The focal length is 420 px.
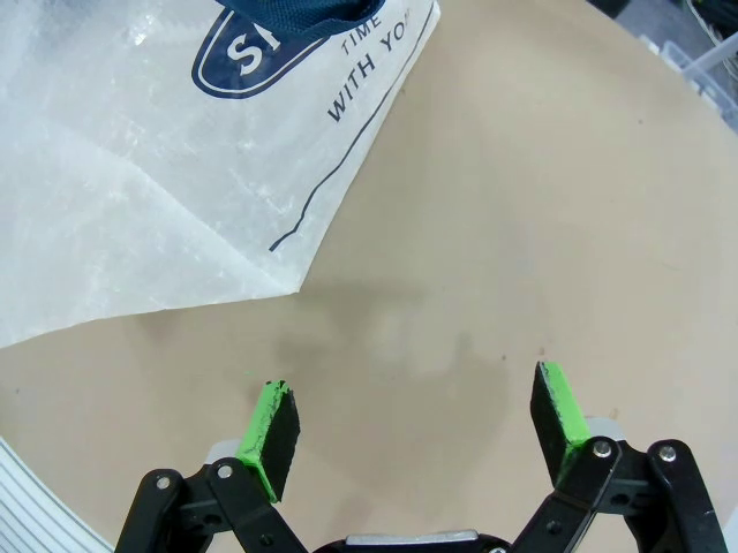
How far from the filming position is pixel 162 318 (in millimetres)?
244

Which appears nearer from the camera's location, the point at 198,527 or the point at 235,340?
the point at 198,527

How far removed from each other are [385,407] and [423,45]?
252mm

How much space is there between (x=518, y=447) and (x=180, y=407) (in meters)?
0.22

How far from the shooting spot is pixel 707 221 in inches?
11.04

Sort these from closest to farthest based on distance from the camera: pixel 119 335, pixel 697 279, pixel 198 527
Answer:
pixel 198 527, pixel 119 335, pixel 697 279

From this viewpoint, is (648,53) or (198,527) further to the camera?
(648,53)

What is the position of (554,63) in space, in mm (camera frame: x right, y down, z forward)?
(147, -177, 279)

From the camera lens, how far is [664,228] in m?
0.28

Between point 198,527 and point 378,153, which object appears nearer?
point 198,527

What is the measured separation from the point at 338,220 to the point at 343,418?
0.402ft

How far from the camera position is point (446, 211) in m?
0.26

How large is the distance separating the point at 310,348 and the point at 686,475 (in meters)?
0.21

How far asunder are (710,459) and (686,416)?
0.07 m

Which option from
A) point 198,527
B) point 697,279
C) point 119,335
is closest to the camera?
point 198,527

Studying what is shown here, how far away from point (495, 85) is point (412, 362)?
0.673ft

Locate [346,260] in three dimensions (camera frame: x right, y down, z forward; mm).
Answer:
(-15, -15, 255)

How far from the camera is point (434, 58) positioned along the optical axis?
10.68 inches

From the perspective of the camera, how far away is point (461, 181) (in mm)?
265

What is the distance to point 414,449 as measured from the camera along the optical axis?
25.0cm

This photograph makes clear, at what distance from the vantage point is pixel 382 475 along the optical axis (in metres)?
0.25

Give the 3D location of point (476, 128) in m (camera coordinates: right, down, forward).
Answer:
(0.073, -0.108, 0.269)

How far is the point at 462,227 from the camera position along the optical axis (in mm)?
262
